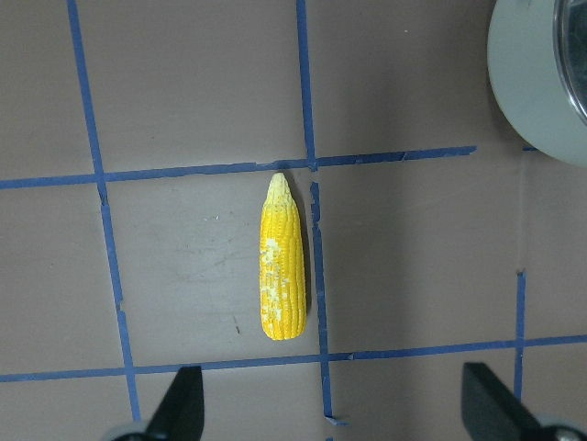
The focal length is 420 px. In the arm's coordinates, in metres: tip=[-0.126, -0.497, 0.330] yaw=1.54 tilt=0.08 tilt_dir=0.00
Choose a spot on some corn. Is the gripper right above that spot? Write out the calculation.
Corn: at (282, 280)
Where the gripper would land: (305, 217)
Offset right in the picture ≈ -0.027 m
Offset up in the picture ≈ -0.063 m
Picture right, in the arm's axes = (cos(yaw), sin(yaw)) = (cos(1.54), sin(1.54)) = (0.031, 1.000)
Picture up, in the arm's axes = (-sin(yaw), cos(yaw)) = (-1.000, 0.031)
Move = offset right × picture right + offset up × picture up = -0.027 × (0.031, 1.000) + (-0.063) × (-1.000, 0.031) = (0.062, -0.029) m
Target = tip + move = (-0.126, -0.497) + (0.062, -0.029) = (-0.064, -0.526) m
Length of the move = √(0.062² + (-0.029)²) = 0.068 m
Lined up (within 0.02 m)? 0.068 ≥ 0.02, so no
